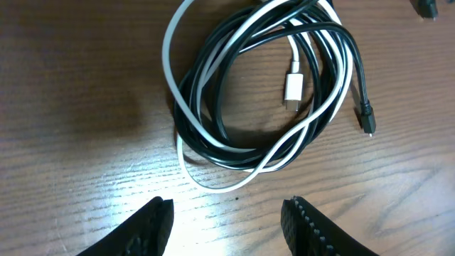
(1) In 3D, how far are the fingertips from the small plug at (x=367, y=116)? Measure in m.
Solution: 0.142
